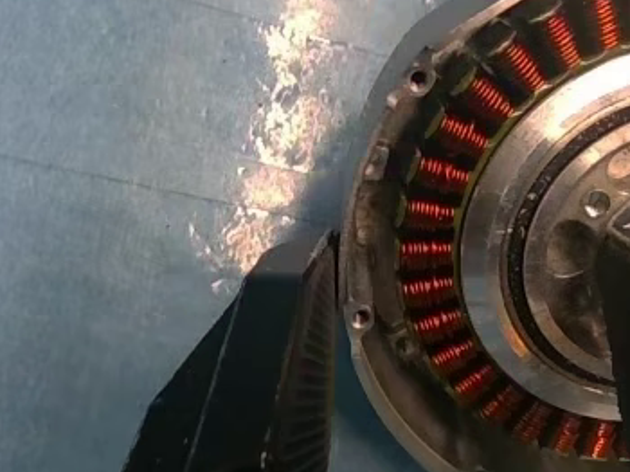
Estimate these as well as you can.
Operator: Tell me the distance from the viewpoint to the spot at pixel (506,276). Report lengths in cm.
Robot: ~10.2 centimeters
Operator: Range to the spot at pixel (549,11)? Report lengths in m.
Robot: ~0.091 meters
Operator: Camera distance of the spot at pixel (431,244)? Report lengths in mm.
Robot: ~104 millimeters
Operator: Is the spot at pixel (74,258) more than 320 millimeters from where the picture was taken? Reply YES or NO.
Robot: NO
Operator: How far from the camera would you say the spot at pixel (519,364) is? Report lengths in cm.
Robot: ~10.6 centimeters
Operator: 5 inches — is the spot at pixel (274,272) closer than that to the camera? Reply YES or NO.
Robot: YES
